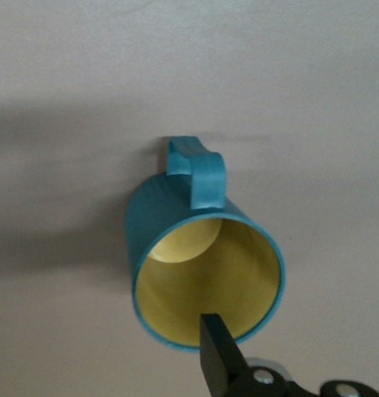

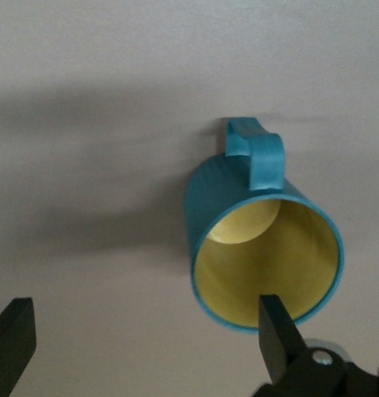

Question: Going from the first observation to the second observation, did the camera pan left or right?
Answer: left

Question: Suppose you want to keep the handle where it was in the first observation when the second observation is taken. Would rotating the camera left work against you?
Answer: yes

